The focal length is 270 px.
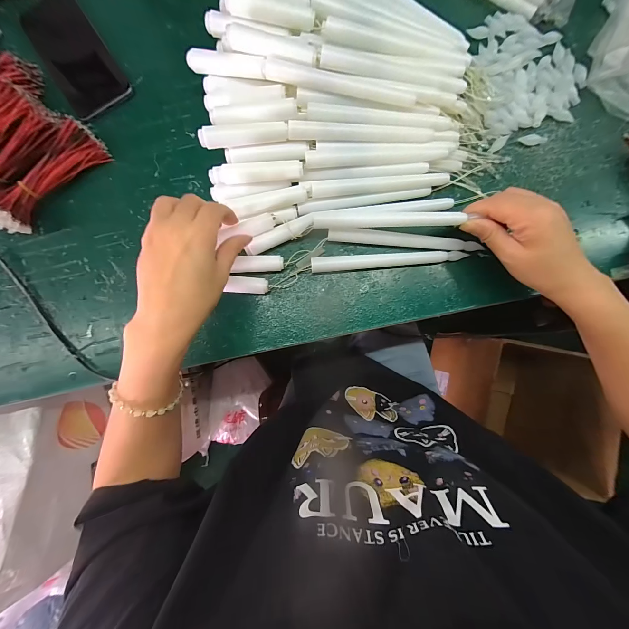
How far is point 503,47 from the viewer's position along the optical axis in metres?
0.311

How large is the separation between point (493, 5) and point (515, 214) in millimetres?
284

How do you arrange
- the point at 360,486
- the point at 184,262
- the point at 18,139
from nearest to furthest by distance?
the point at 184,262 → the point at 360,486 → the point at 18,139

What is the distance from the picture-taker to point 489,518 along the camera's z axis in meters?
0.209

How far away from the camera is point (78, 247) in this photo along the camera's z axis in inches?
12.47

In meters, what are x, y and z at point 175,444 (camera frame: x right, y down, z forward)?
(-0.143, 0.134, 0.277)

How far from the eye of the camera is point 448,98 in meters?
0.273

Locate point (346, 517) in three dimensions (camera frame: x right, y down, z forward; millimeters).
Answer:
(24, 155, 206)

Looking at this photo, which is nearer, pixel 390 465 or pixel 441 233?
pixel 390 465

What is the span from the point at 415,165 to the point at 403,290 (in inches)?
5.30

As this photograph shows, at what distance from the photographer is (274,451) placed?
1.076 ft

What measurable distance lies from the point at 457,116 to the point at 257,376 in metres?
0.898

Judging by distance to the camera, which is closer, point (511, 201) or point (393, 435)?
point (511, 201)

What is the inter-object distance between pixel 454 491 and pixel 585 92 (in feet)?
1.480

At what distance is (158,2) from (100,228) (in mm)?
283

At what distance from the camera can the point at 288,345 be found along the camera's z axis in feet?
1.007

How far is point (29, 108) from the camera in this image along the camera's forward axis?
0.292 metres

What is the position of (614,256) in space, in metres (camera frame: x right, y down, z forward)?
(0.342, -0.066, 0.308)

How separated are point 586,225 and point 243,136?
39.0 centimetres

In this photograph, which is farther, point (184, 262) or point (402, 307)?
point (402, 307)

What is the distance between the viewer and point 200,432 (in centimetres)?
95.2

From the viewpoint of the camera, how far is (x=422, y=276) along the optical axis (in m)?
0.307

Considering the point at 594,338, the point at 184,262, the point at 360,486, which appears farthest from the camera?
the point at 594,338
